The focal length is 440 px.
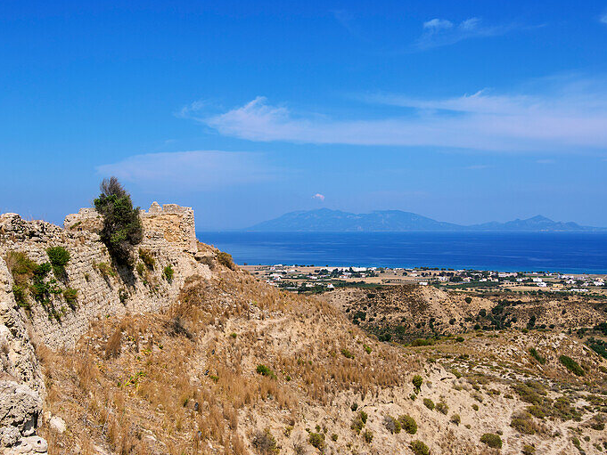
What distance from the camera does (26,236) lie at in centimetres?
1294

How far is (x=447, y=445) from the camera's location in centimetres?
2155

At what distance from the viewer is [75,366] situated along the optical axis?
11552 mm

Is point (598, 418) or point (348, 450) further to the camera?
point (598, 418)

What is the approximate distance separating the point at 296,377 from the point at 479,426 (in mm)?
11231

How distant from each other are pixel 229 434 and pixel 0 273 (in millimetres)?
8653

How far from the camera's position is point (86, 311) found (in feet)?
48.2

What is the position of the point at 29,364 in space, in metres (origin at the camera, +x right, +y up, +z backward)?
(-5.66, -2.86, -8.67)

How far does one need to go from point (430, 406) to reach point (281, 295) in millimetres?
10077

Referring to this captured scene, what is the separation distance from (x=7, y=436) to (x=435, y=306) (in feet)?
227

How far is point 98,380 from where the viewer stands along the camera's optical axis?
39.8 ft

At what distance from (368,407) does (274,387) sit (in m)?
5.38

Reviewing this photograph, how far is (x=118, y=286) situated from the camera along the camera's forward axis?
17.3m

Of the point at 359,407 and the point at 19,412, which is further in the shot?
the point at 359,407

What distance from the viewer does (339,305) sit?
75650 millimetres

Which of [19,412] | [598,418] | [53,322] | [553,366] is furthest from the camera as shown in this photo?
[553,366]

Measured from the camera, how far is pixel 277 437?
16.3 m

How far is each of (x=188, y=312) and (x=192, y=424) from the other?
7.70 m

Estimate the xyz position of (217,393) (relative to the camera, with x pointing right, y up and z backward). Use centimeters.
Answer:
(-333, -633, -1628)

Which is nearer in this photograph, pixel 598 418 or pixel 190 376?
pixel 190 376

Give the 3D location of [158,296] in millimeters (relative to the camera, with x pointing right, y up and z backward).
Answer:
(-6798, -3246, -19914)

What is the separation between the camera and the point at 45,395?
27.9ft

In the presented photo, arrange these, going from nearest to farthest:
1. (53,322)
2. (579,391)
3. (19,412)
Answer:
1. (19,412)
2. (53,322)
3. (579,391)
